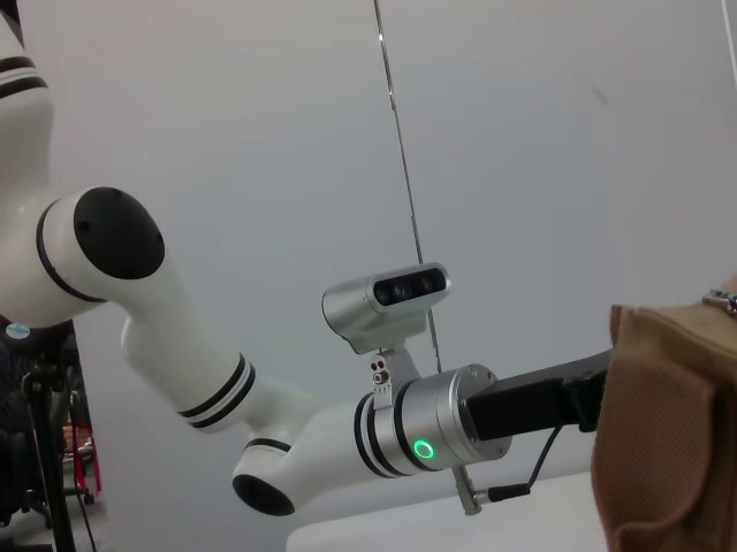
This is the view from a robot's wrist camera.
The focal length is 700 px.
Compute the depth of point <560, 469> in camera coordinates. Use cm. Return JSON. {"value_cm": 81.7}
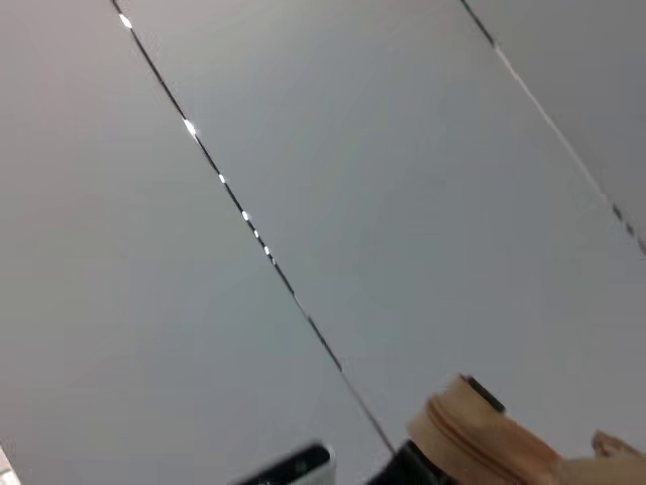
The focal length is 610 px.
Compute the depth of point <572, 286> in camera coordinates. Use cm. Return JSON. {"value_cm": 76.8}
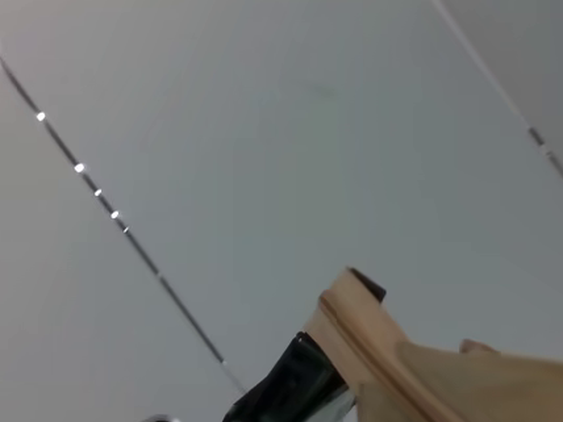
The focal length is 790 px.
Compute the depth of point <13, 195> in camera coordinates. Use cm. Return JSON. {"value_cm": 77.0}
